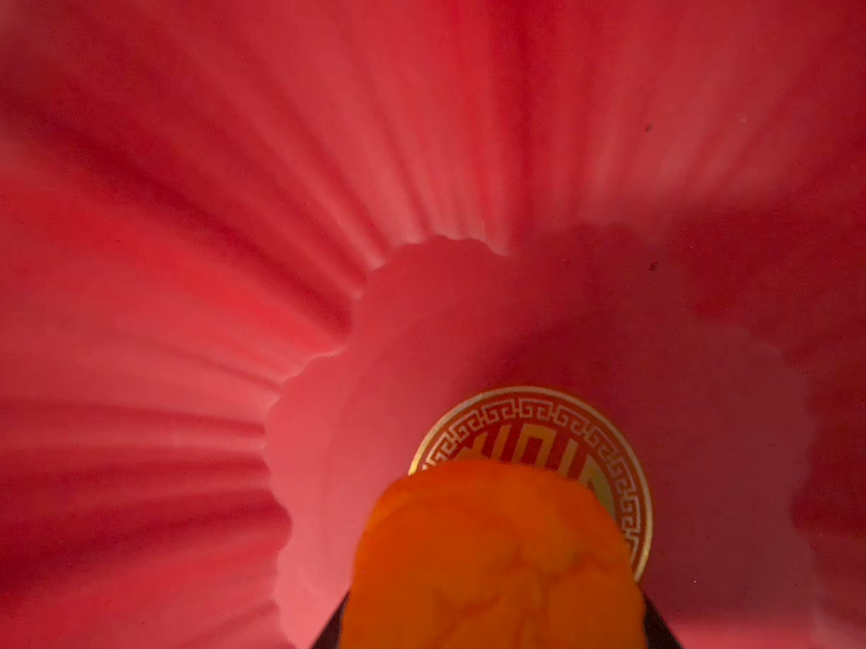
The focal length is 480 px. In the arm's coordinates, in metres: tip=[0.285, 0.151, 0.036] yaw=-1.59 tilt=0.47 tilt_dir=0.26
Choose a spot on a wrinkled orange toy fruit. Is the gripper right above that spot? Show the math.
Wrinkled orange toy fruit: pixel (496, 603)
Going straight down, the gripper lands at: (493, 539)
Offset right in the picture ≈ 0.006 m
Offset up in the picture ≈ 0.014 m (measured in the arm's xy plane; from this camera angle, the point appears below the landing spot)
Picture right, in the arm's axes = (cos(yaw), sin(yaw)) = (cos(-1.59), sin(-1.59)) = (-0.019, -1.000)
Picture up, in the arm's axes = (-sin(yaw), cos(yaw)) = (1.000, -0.019)
Move = offset right × picture right + offset up × picture up = 0.006 × (-0.019, -1.000) + 0.014 × (1.000, -0.019) = (0.014, -0.006) m
Target = tip + move = (0.285, 0.151) + (0.014, -0.006) = (0.299, 0.145) m
Length of the move = √(0.014² + (-0.006)²) = 0.015 m
Lined up (within 0.02 m)? 0.015 < 0.02, so yes
